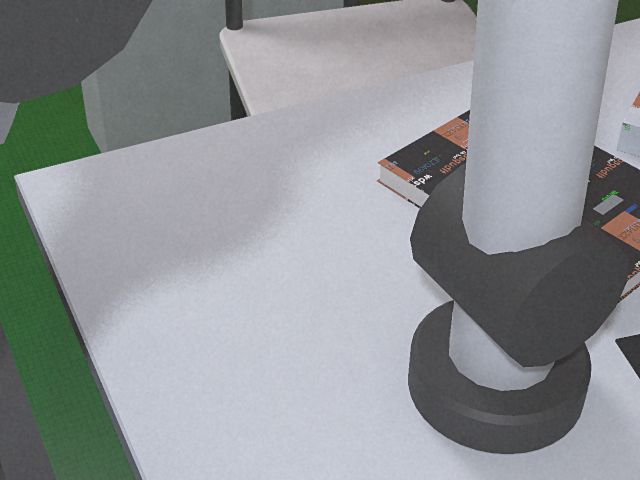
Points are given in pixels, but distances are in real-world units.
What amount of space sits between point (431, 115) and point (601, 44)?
43.8 cm

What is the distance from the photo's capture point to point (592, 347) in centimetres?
75.3

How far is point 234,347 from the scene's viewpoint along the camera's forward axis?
75.0cm

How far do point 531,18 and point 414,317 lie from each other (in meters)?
0.308

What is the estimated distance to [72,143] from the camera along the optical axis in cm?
238.7

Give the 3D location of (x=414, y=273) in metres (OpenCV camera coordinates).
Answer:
(0.069, 0.024, 0.808)

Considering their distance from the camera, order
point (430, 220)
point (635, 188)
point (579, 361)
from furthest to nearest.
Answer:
point (635, 188)
point (579, 361)
point (430, 220)

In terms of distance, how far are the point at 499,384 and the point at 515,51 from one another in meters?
0.232

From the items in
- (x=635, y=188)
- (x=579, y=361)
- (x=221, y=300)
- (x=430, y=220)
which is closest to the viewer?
(x=430, y=220)

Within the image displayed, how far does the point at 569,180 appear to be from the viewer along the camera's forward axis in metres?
0.575

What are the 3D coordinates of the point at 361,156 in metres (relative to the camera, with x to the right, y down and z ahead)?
(0.034, -0.069, 0.916)

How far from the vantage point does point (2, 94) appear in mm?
337

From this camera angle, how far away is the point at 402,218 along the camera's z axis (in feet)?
2.806

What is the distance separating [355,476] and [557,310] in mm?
160

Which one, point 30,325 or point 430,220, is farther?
point 30,325

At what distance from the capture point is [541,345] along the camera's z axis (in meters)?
0.629

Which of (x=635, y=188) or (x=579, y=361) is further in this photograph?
(x=635, y=188)

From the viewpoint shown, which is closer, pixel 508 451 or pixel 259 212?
pixel 508 451

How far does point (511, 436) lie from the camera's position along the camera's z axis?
66.8cm

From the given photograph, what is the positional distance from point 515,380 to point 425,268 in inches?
3.44

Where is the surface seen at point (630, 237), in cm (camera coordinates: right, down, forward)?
(22.6, -0.2, 81.1)

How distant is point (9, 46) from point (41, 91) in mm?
19

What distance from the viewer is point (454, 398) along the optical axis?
671 mm
